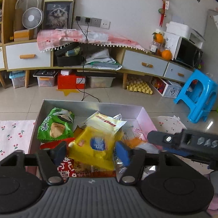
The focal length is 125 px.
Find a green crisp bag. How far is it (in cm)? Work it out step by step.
Position in the image: (55, 125)
Endpoints: (41, 124), (72, 126)
Apparent size = √((72 - 41)² + (126 - 124)²) = 31 px
Actual size ≈ 5.1 cm
Distance from the camera = focal length · actual size / apparent size = 125 · 5.1 / 31 = 20.6 cm
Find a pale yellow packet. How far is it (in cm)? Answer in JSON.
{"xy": [106, 122], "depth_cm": 25.6}
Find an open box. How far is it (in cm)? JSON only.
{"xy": [92, 104], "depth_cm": 28.7}
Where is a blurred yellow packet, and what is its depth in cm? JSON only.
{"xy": [92, 144], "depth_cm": 14.4}
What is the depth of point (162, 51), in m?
0.93
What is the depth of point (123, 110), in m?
0.31
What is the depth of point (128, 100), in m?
1.00
